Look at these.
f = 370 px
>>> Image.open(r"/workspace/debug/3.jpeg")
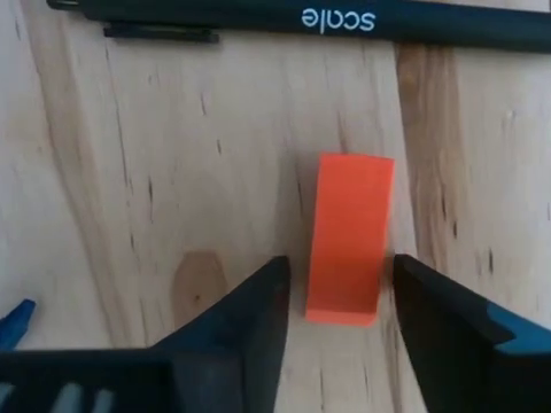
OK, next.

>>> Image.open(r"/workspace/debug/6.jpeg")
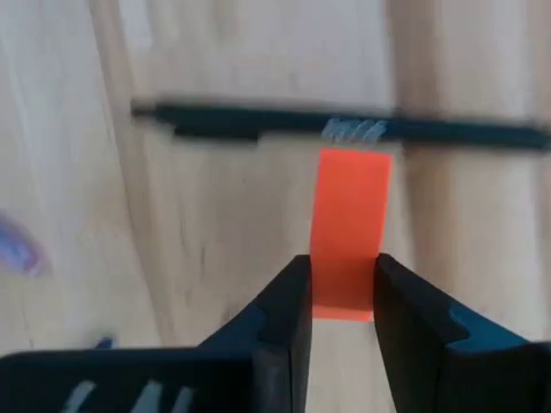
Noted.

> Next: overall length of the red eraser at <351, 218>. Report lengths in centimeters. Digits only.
4.4
